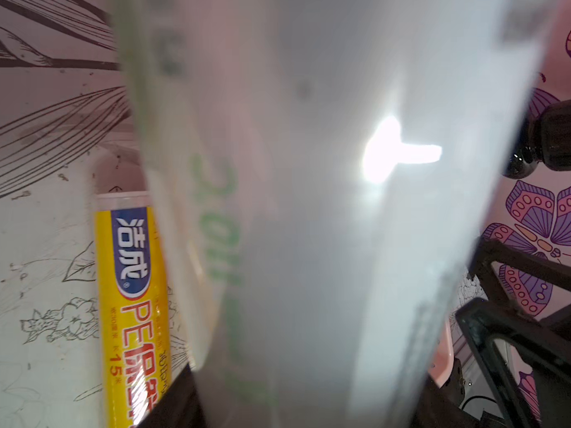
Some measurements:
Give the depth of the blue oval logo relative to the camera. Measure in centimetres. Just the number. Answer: 16.9
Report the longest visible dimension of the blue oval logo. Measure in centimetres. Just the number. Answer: 5.2
